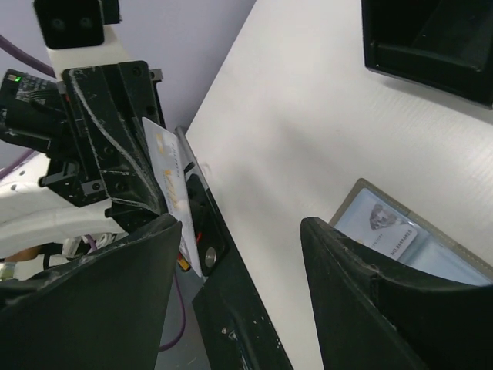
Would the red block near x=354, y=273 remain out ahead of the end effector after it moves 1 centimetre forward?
I don't see the red block anywhere in the frame.
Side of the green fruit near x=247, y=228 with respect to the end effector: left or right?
I don't see the green fruit anywhere in the frame.
